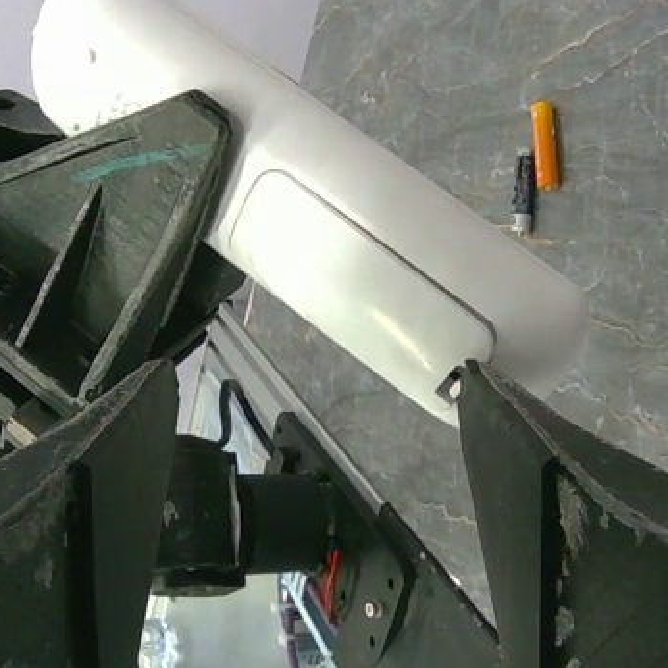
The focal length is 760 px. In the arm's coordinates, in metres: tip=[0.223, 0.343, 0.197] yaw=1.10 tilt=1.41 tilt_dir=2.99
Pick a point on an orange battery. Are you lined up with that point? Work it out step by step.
Orange battery: at (541, 112)
Where the gripper would land if lowered straight down: (395, 386)
Error right in the image ≈ -0.098 m (measured in the arm's xy plane; from this camera angle, the point appears right of the landing spot)
Error up in the image ≈ 0.166 m
Image right, in the arm's axes = (cos(yaw), sin(yaw)) = (cos(1.10), sin(1.10)) = (0.454, 0.891)
Image up, in the arm's axes = (-sin(yaw), cos(yaw)) = (-0.891, 0.454)
Move = error right * image right + error up * image up = -0.098 * (0.454, 0.891) + 0.166 * (-0.891, 0.454) = (-0.192, -0.012) m
Goal = tip + move = (0.223, 0.343) + (-0.192, -0.012) = (0.031, 0.331) m
Distance to move = sqrt((-0.192)^2 + (-0.012)^2) = 0.192 m
Lined up (within 0.02 m)? 0.192 >= 0.02, so no
